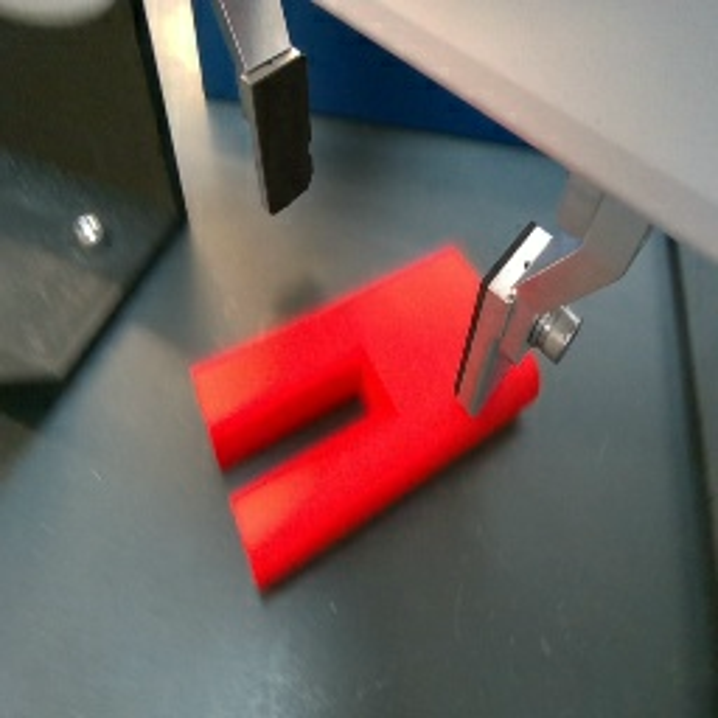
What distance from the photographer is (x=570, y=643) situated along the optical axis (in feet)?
0.392

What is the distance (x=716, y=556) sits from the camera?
128 mm

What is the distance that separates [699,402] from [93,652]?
0.198 metres

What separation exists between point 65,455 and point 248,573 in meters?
0.067

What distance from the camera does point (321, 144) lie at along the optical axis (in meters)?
0.229

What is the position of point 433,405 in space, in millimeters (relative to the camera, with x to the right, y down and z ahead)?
(25, 11, 132)

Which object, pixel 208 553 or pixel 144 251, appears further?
pixel 144 251

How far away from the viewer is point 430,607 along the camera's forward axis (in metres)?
0.122

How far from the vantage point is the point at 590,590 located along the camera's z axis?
127 mm

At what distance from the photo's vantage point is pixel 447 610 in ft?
0.401

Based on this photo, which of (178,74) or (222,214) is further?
(178,74)

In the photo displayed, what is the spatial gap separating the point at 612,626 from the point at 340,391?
93 mm

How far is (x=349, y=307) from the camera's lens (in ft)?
0.483

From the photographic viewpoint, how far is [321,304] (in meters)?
0.174

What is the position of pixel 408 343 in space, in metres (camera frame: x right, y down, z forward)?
(0.019, -0.004, 0.142)

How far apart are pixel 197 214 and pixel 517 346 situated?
0.146m

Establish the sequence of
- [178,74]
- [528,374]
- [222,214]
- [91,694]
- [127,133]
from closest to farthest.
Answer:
[91,694], [528,374], [127,133], [222,214], [178,74]

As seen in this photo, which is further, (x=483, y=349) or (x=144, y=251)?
(x=144, y=251)

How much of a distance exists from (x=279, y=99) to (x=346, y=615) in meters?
0.126

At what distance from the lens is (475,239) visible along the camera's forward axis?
7.83 inches

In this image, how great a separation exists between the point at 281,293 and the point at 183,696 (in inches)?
4.27

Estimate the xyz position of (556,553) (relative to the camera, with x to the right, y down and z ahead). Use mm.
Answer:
(62, 44, 131)

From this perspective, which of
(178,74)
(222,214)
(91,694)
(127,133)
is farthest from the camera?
(178,74)
